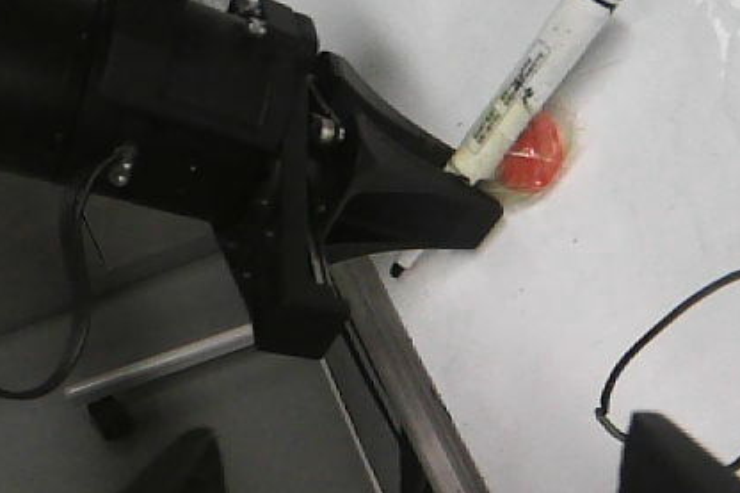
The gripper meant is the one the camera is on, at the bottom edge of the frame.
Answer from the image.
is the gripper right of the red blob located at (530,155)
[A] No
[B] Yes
A

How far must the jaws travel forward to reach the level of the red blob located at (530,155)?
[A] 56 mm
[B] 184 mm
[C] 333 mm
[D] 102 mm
B

